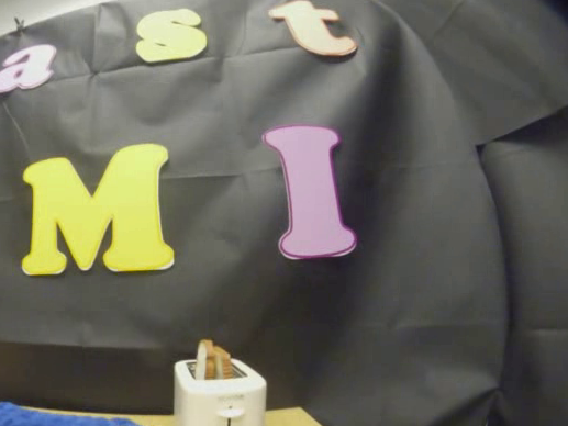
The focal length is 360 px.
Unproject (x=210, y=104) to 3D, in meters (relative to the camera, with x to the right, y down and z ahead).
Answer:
(-0.149, -0.287, 0.783)

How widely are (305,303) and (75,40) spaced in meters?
1.08

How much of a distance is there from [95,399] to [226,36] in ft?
3.52

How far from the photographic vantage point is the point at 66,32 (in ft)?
2.91

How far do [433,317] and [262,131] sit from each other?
545 millimetres

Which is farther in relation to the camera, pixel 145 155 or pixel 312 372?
pixel 145 155

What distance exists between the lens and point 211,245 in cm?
65.3

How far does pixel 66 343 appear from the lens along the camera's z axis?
21.32 inches

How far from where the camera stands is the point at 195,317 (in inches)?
23.93

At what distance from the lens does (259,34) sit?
0.88m

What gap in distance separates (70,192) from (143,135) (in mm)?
220

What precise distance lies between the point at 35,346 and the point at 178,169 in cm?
51.7

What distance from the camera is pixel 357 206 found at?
683mm

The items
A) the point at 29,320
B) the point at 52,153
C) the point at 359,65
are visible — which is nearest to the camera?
the point at 29,320

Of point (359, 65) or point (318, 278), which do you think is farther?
point (359, 65)

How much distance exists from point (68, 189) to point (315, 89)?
62.2 cm

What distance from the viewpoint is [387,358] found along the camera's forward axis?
621mm

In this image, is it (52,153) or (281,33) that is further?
(281,33)

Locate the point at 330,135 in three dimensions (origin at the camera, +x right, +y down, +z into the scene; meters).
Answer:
(0.106, -0.181, 0.726)

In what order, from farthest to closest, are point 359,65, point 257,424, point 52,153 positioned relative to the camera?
1. point 359,65
2. point 52,153
3. point 257,424

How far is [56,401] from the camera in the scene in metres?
0.51

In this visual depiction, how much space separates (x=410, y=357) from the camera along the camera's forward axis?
620 millimetres

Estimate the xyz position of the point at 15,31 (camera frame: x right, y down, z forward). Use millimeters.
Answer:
(-860, -864, 895)
